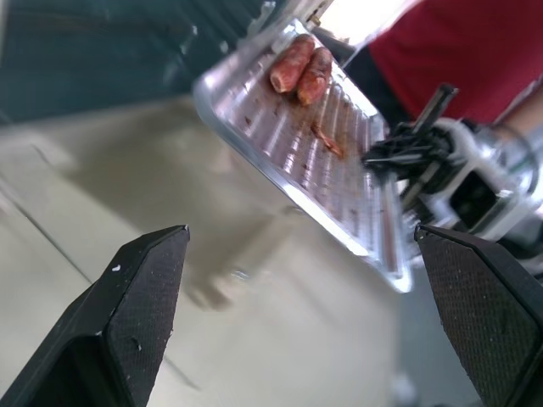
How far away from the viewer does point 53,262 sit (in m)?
0.179

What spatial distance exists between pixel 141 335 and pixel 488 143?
1.062 feet

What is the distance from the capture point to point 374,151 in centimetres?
25.6

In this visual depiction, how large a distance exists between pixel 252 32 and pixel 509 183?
0.258 metres

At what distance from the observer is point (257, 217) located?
31.0 cm

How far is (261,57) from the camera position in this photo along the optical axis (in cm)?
24.8

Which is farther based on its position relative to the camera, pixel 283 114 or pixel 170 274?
pixel 283 114

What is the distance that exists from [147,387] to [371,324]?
0.994ft

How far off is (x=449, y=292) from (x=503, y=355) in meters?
0.021

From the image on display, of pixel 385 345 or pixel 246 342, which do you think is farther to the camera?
pixel 385 345

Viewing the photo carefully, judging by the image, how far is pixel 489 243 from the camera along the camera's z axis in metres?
0.079

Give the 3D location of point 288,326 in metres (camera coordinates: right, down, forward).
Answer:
(0.013, 0.095, 0.261)

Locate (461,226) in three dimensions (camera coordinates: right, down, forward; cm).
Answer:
(15.1, 1.7, 26.3)

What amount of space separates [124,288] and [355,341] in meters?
0.282

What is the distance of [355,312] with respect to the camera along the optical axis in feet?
1.071

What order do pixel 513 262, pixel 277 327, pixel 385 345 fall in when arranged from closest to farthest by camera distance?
pixel 513 262
pixel 277 327
pixel 385 345

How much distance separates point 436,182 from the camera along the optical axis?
275 mm

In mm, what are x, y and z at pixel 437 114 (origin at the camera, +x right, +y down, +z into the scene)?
(134, -73, 268)

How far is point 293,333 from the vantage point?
0.854 feet

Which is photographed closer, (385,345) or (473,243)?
(473,243)

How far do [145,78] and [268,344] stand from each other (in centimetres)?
26.1

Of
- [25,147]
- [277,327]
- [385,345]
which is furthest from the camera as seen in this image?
[385,345]

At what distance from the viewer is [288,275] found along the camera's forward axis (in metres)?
0.293
